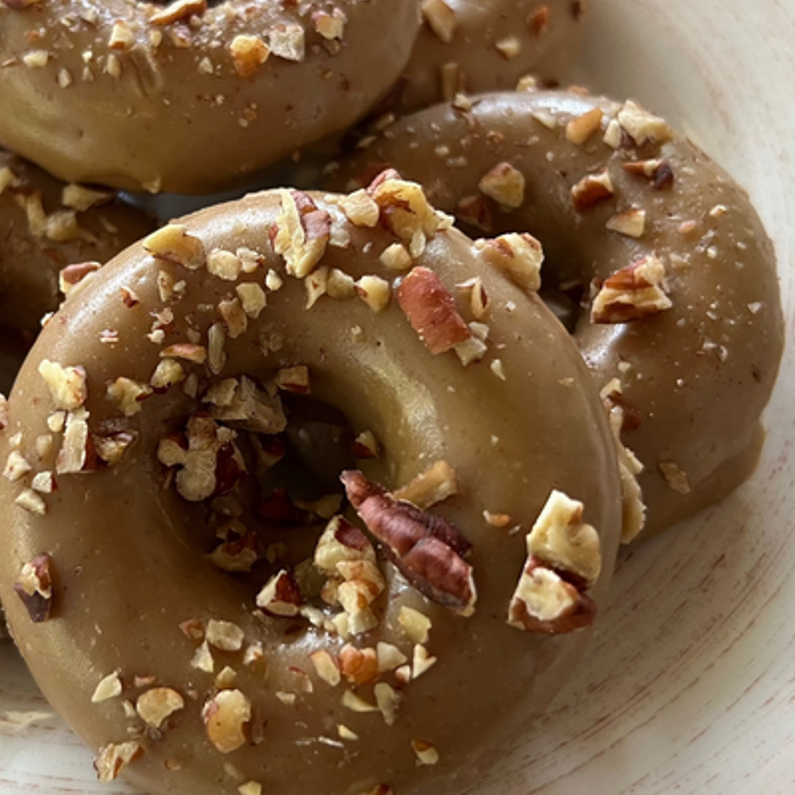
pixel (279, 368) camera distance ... 18.7 centimetres
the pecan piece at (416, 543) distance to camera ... 16.8 centimetres
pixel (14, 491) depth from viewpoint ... 18.0 centimetres
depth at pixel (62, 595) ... 17.8 centimetres
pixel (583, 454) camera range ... 17.1 centimetres
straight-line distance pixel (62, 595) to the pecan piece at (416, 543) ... 4.2 centimetres
